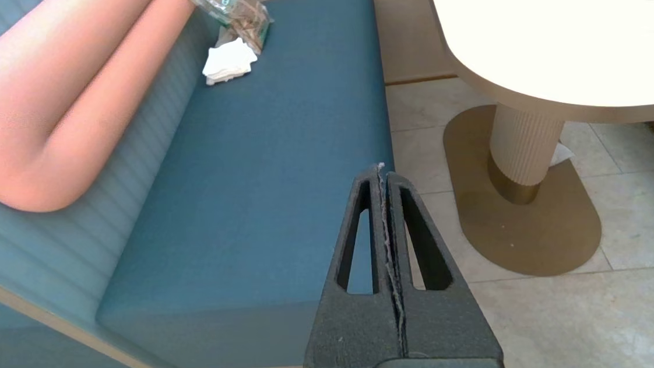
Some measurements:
> What's the camera's distance to the table pedestal located at (x=522, y=149)?
1. 1850 millimetres
2. 1025 millimetres
2
> I need to know which is nearer the camera, pixel (x=146, y=98) or pixel (x=31, y=305).
1. pixel (x=31, y=305)
2. pixel (x=146, y=98)
1
> I need the actual distance from the table pedestal located at (x=522, y=149) to pixel (x=111, y=9), not the on-screen one.
1. 642 millimetres
2. 2509 millimetres
3. 1593 millimetres
4. 1011 millimetres
4
